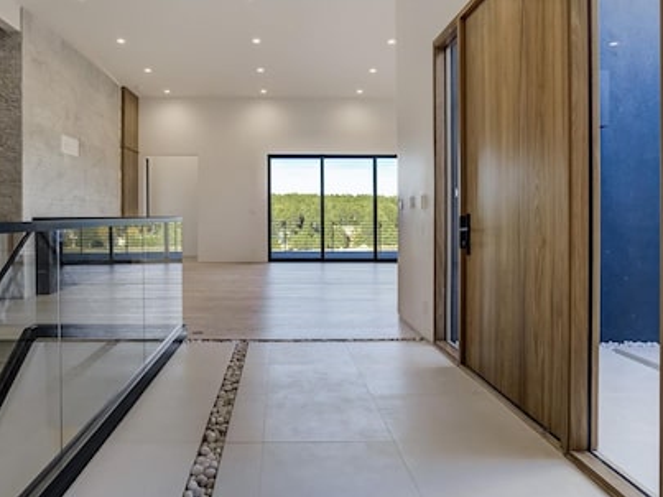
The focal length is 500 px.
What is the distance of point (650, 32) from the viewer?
4.21 m

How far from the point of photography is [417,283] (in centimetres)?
501

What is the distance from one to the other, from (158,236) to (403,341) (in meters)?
2.42

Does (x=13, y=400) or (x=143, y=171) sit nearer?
(x=13, y=400)

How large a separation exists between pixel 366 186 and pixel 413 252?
7627 mm

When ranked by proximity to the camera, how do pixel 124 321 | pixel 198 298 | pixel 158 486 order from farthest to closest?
1. pixel 198 298
2. pixel 124 321
3. pixel 158 486

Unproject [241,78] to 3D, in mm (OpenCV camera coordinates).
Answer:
(-1933, -3609, 10156)

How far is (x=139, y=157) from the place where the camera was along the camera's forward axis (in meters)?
11.5

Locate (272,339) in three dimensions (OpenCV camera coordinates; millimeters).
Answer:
(-567, 842, 4645)

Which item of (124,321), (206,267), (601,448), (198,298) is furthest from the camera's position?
(206,267)

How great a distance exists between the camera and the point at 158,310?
162 inches

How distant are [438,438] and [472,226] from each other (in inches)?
61.0

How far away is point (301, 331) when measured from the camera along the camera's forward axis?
197 inches

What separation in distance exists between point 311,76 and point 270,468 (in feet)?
29.8

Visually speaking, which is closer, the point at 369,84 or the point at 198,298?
the point at 198,298

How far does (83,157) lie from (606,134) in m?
7.96

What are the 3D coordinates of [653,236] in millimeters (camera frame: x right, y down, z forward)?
(2640, -116, 4357)

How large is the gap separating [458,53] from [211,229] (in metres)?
8.94

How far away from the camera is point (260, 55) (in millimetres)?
8718

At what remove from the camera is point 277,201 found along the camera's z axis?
12.2 m

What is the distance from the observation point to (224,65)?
922 cm

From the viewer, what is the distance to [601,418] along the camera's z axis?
9.89 feet

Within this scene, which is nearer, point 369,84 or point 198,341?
point 198,341
